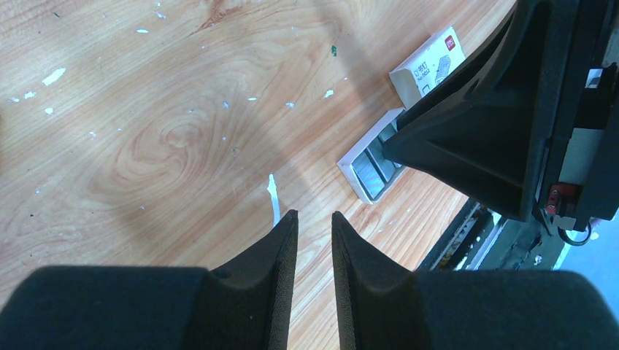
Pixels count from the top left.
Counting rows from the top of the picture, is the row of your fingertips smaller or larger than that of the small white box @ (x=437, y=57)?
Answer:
The row number is larger for the fingertips.
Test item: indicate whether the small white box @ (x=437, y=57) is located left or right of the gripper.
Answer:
Right.
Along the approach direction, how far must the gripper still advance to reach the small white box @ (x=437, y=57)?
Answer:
Estimated 11.0 centimetres.
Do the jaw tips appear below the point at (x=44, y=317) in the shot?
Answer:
No.
